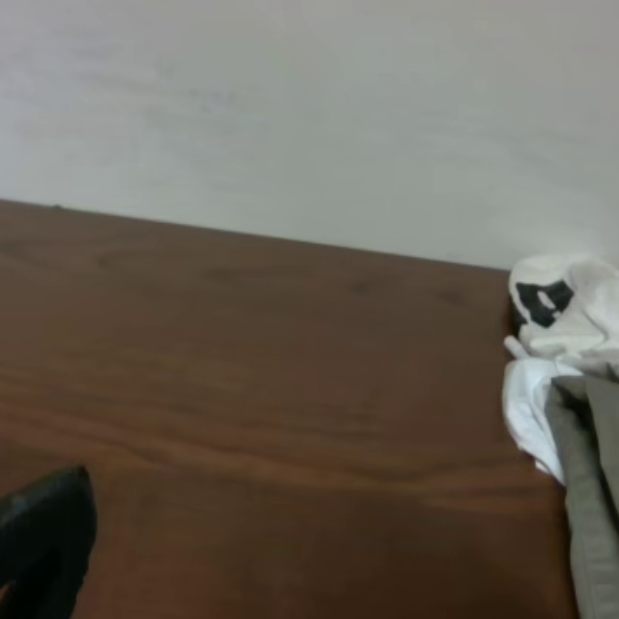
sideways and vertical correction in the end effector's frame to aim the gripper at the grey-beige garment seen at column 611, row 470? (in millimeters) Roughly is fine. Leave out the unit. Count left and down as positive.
(-123, 126)
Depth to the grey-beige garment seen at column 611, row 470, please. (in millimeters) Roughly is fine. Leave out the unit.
292
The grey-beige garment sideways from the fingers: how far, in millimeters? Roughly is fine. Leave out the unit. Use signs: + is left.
-123
